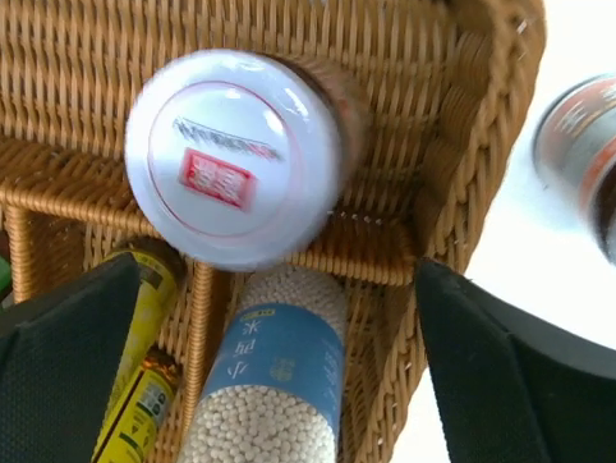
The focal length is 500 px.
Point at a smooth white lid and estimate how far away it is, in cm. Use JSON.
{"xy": [258, 127], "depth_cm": 13.3}
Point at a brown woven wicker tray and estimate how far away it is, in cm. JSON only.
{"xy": [36, 8], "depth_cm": 22.1}
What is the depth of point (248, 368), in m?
0.197
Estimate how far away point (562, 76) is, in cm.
21.6
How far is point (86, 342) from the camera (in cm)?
11.1
